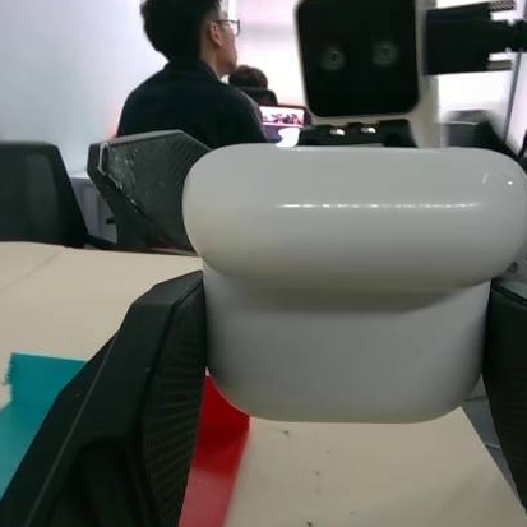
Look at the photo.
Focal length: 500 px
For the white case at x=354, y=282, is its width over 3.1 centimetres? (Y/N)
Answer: Y
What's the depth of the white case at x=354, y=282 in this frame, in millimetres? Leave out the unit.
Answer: 78
